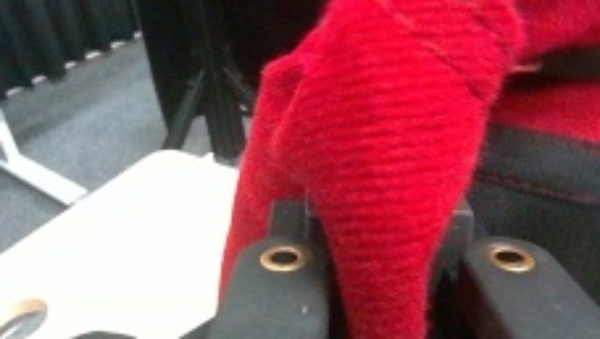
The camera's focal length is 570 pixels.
**Question:** More than 0.043 m between the camera and the spot at pixel x=461, y=232? Return a boolean.
**Answer:** true

**Question:** More than 2 m between the camera and the spot at pixel x=306, y=14? Return a boolean.
**Answer:** false

**Question:** More than 5 m between the camera and the spot at pixel x=51, y=45? Return a boolean.
**Answer:** false

**Question:** More than 1 m between the camera and the spot at pixel x=9, y=103? Return a boolean.
**Answer:** true

**Question:** More than 0.036 m between the camera and the spot at pixel x=267, y=282? Return a boolean.
**Answer:** true

**Question:** More than 0.65 m between the camera and the spot at pixel x=138, y=256? Return a boolean.
**Answer:** false

